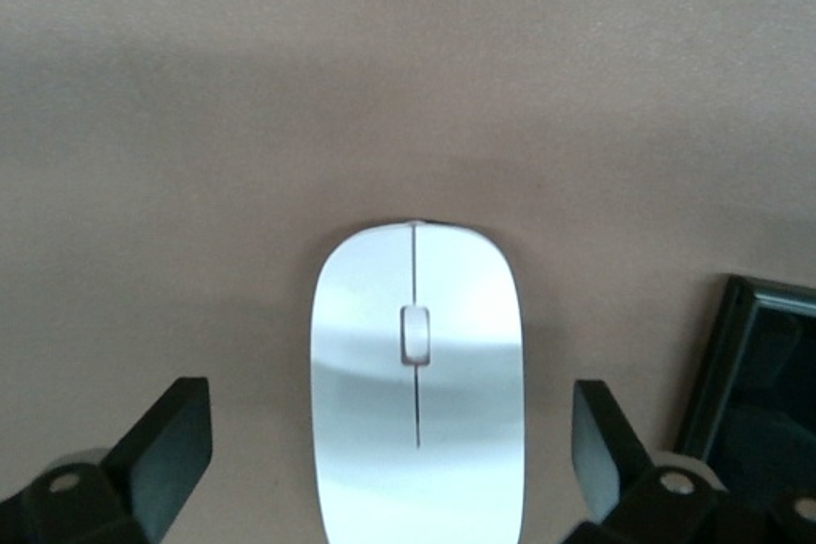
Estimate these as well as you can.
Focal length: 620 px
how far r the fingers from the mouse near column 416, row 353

approx 2.4 cm

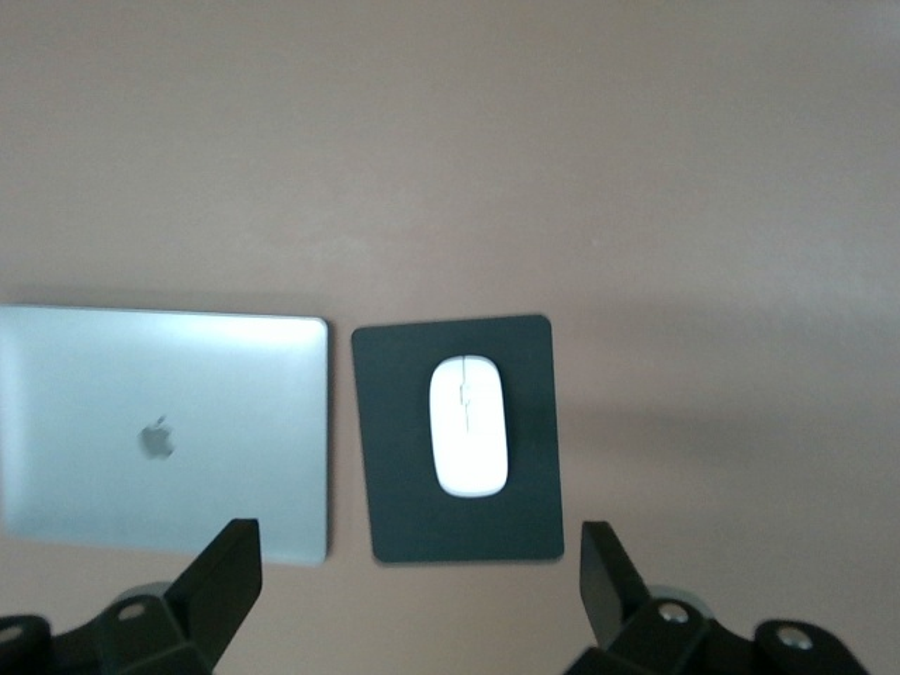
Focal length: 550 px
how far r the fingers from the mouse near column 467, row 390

approx 26.5 cm

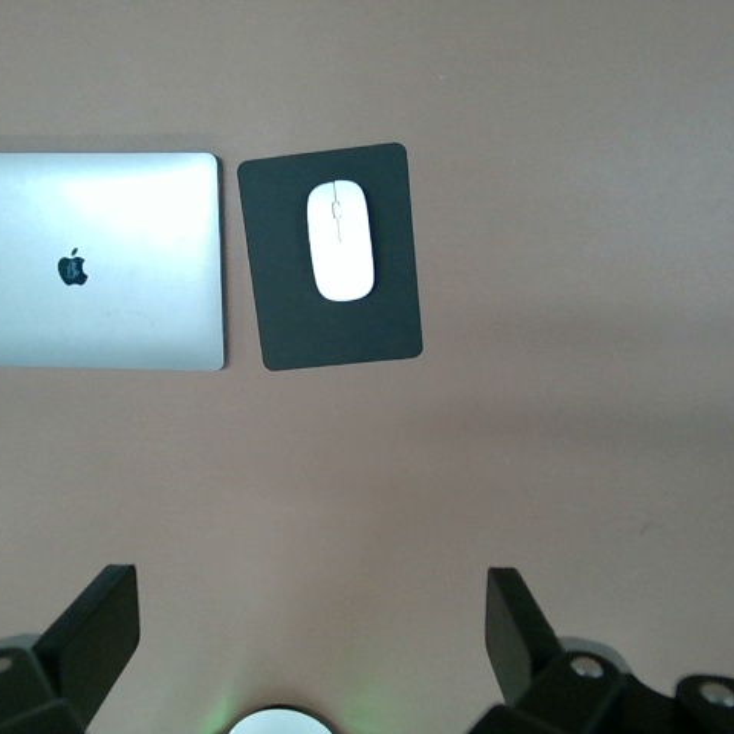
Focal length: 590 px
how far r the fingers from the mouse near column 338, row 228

approx 44.6 cm

